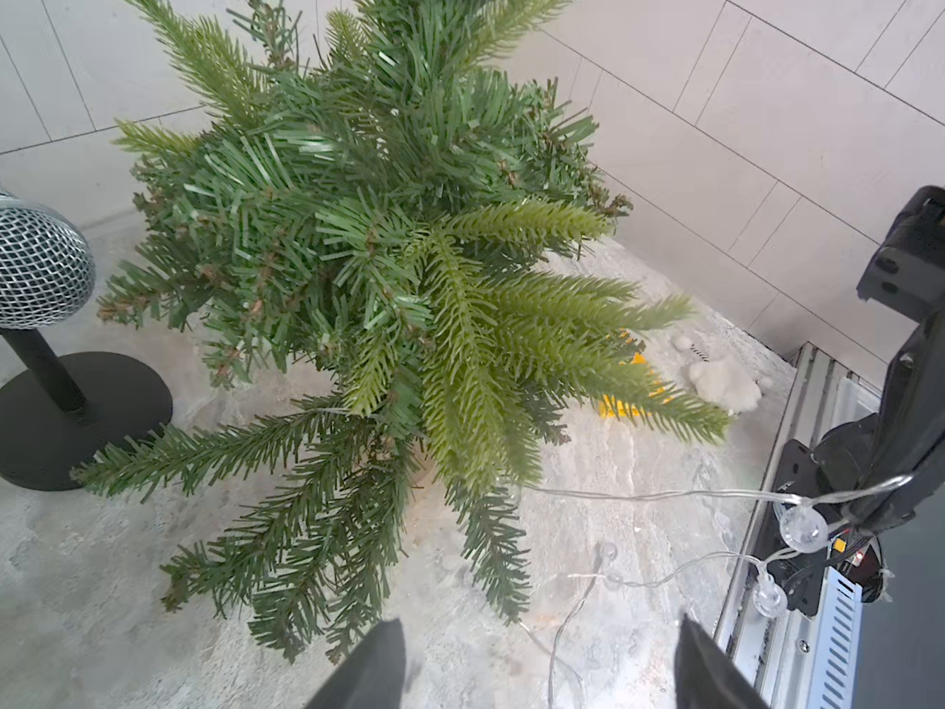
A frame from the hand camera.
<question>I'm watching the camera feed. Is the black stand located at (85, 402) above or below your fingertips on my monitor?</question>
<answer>Above.</answer>
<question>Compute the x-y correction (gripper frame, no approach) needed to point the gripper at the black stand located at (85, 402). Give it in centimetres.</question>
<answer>35.5 to the left and 10.3 down</answer>
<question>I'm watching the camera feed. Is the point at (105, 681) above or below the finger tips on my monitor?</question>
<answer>Below.</answer>
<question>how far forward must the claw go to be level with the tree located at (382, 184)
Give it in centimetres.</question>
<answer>14.4</answer>
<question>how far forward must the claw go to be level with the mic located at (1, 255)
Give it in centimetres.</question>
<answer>12.1</answer>
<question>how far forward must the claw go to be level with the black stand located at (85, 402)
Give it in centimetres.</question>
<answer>25.5</answer>
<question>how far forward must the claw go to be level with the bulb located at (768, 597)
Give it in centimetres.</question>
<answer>23.9</answer>
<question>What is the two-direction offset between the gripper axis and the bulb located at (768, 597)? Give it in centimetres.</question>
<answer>21.2 to the right and 29.2 down</answer>
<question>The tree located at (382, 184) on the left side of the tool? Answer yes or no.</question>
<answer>Yes.</answer>
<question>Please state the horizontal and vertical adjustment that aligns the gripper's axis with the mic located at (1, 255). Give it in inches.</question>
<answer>8.3 to the left and 1.6 up</answer>
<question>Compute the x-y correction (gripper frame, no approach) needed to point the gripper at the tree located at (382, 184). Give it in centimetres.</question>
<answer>6.6 to the left and 6.1 up</answer>
